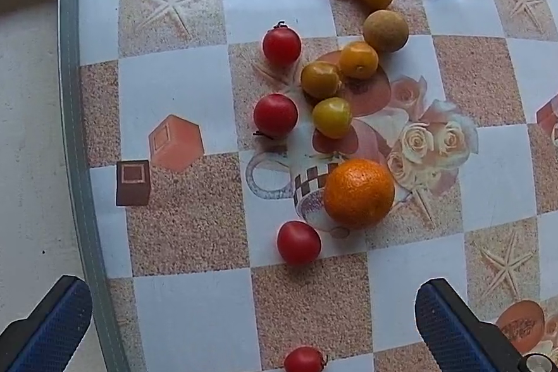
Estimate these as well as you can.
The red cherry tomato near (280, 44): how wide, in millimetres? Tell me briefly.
Probably around 22 mm.
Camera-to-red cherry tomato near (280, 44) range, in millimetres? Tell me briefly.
It's about 205 mm away.
